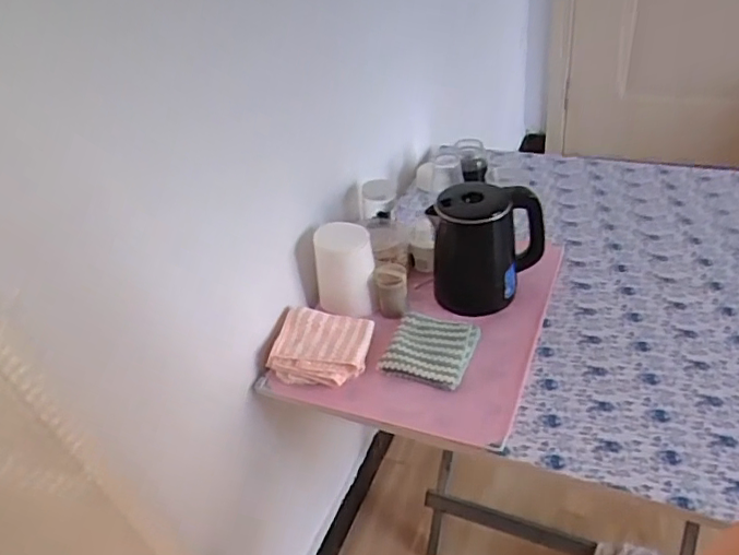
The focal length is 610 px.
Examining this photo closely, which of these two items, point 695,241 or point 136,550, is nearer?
point 136,550

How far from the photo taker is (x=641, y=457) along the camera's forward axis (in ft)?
2.36

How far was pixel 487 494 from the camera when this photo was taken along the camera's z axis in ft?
4.15

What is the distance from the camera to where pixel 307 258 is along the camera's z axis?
3.170ft

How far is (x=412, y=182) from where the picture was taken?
1.31 m

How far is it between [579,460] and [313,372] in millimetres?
365

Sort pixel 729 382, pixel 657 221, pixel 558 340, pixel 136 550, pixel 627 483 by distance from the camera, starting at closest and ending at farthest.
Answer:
pixel 136 550 → pixel 627 483 → pixel 729 382 → pixel 558 340 → pixel 657 221

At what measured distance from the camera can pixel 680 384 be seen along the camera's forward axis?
0.80 meters

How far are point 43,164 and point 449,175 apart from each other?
0.80m

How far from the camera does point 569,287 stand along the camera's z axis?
99.2cm

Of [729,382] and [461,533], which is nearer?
[729,382]

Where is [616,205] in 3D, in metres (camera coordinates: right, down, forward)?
(0.477, -0.138, 1.184)

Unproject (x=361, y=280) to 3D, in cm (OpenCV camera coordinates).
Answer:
(-1.2, 0.4, 96.7)

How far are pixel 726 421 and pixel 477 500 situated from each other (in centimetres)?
62.7

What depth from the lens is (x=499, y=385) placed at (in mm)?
834

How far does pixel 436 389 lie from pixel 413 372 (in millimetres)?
41

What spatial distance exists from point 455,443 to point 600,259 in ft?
1.54

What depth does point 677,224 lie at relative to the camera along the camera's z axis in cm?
109.6

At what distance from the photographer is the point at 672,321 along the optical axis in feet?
2.96

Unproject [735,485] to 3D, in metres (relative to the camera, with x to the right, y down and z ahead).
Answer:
(0.405, 0.230, 0.678)

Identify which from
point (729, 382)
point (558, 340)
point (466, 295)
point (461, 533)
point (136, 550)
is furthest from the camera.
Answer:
point (461, 533)

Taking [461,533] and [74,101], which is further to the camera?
[461,533]

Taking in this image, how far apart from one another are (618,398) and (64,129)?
103.1cm
